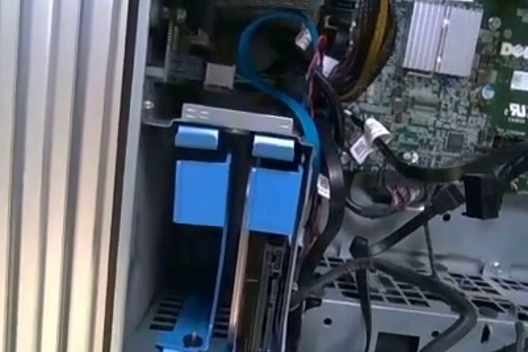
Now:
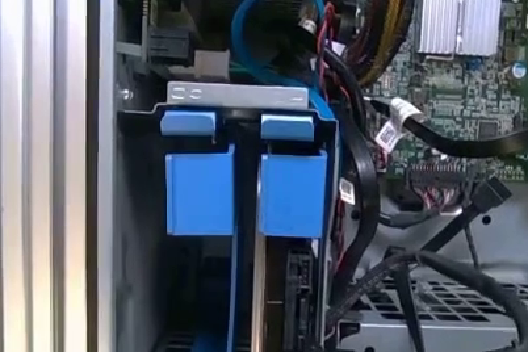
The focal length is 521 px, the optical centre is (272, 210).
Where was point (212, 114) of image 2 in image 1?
[215, 132]
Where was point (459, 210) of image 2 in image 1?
[422, 207]
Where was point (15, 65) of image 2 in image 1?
[43, 40]
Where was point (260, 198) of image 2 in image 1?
[248, 199]
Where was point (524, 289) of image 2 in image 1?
[470, 280]
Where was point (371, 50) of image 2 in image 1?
[355, 73]
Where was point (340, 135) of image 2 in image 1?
[319, 149]
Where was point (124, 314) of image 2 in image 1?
[132, 277]
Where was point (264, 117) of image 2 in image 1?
[257, 138]
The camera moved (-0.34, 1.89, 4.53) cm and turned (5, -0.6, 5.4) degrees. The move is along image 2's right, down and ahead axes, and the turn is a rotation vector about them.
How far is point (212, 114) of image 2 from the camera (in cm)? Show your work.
In image 1: (215, 132)
Lens distortion: small
Corrected for the turn = (215, 132) rotated by (-5, 0.6, -5.4) degrees = (216, 183)
Shift in y = 183 - 114 = 69 px
Pixels from centre = 183 - 210 = -27 px
Depth = (focal length * move down - pixels from centre * move ahead) / shift = (521 * 1.89 - (-27) * 4.53) / 69 = (984.69 - (-122.31)) / 69 = 1107 / 69 = 16.0 cm
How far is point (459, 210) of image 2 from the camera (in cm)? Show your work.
In image 1: (422, 207)
Lens distortion: small
Corrected for the turn = (422, 207) rotated by (-5, 0.6, -5.4) degrees = (429, 238)
Shift in x = 429 - 459 = -30 px
Pixels from centre = 429 - 272 = 157 px
Depth = (focal length * move right - pixels from centre * move ahead) / shift = (521 * (-0.34) - 157 * 4.53) / (-30) = (-177.14 - 711.21) / (-30) = -888.35 / (-30) = 29.6 cm
